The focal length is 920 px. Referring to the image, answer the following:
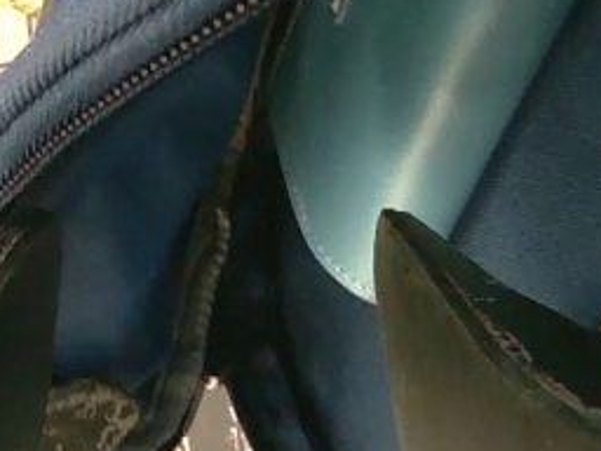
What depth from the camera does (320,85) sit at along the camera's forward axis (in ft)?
0.66

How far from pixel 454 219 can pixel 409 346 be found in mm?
75

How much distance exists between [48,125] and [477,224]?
9.8cm

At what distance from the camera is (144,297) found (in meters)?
0.19

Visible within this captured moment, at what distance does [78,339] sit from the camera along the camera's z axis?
0.19 meters

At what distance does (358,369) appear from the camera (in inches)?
8.94

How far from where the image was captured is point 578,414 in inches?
2.96

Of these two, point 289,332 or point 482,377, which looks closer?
point 482,377

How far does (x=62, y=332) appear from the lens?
18.4 centimetres

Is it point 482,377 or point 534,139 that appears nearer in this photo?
point 482,377

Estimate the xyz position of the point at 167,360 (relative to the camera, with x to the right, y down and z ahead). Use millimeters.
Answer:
(-30, 29, 207)

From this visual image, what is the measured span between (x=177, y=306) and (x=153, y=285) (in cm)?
1.2

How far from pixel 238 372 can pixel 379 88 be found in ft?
0.34

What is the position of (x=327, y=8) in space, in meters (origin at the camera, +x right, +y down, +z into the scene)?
(0.006, -0.047, 0.195)

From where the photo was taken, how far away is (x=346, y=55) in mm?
193

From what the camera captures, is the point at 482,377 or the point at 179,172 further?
the point at 179,172

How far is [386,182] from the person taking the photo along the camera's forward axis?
0.19m

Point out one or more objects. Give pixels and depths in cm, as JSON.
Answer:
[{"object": "small teal-blue smooth pouch", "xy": [456, 29], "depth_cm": 16.7}]
